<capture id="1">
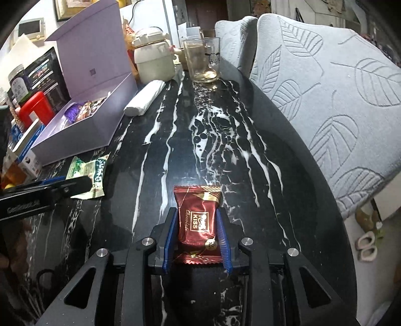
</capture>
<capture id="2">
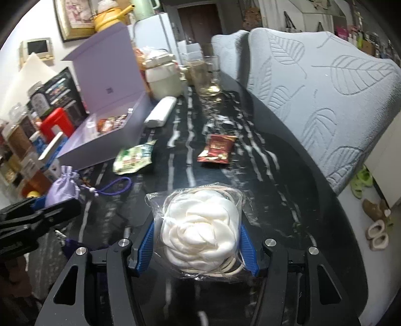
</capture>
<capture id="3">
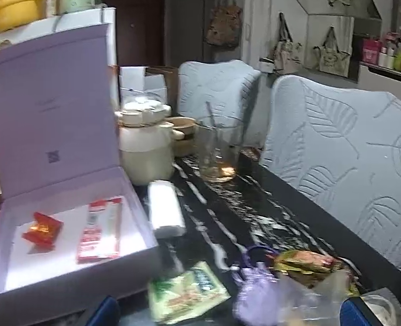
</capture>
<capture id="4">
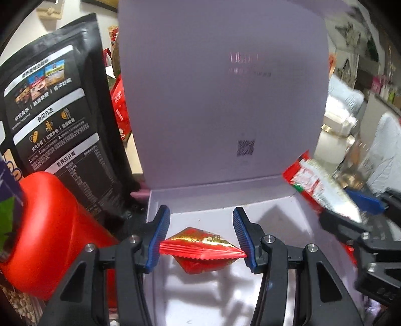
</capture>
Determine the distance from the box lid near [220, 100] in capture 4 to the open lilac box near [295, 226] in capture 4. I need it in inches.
Best guess: 7.4 inches.

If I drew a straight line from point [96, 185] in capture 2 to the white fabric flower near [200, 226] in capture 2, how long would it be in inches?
Looks like 9.2 inches.

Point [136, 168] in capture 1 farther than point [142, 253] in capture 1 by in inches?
Depth difference is 4.3 inches.

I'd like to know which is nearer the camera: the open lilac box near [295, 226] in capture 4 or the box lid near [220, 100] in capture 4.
Going with the box lid.

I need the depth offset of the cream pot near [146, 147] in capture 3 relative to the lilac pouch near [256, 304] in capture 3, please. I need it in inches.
The cream pot near [146, 147] in capture 3 is farther by 8.5 inches.

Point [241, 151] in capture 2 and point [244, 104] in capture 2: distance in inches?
My estimate is 6.5 inches.

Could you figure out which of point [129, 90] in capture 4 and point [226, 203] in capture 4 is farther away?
I'd go with point [226, 203] in capture 4.

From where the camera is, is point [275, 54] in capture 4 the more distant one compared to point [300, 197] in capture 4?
No.

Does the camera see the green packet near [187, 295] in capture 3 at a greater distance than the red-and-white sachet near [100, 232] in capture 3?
No.

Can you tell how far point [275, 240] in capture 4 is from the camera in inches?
Its depth is about 2.7 inches.

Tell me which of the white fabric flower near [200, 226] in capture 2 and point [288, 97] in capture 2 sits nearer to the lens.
The white fabric flower near [200, 226] in capture 2 is in front.

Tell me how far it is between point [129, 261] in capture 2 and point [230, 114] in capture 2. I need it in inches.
Estimated: 11.8 inches.

